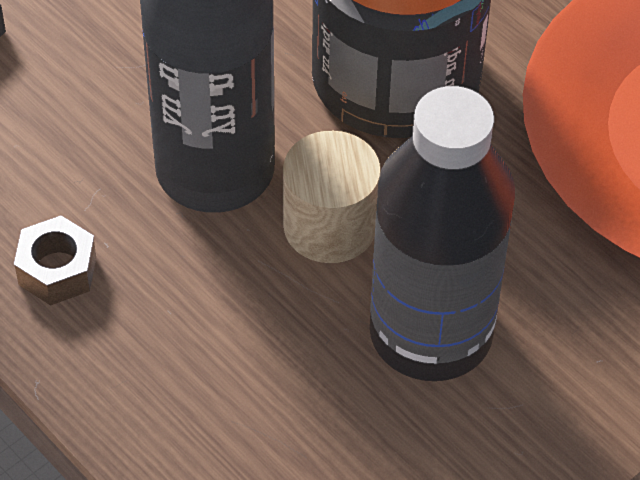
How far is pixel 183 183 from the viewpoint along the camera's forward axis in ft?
2.982

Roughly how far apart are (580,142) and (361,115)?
0.335 feet

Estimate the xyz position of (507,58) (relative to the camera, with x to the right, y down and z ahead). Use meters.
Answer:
(0.091, -0.088, 0.977)

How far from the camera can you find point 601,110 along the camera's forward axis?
3.124ft

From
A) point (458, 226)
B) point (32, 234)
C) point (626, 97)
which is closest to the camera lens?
point (458, 226)

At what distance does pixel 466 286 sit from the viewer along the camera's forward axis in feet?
2.672

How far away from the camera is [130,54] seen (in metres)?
0.976

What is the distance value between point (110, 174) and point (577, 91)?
0.223 meters

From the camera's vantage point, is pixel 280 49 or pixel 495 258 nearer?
pixel 495 258

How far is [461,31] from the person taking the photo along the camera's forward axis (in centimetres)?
89.2

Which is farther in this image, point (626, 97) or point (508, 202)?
point (626, 97)

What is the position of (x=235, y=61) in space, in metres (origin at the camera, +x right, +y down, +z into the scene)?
(-0.035, -0.074, 0.839)

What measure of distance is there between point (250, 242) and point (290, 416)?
0.092m

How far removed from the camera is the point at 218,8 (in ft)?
2.689

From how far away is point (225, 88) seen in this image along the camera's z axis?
85.1 cm

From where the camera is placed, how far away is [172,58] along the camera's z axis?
839 millimetres

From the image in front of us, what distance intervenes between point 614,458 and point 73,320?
242 mm
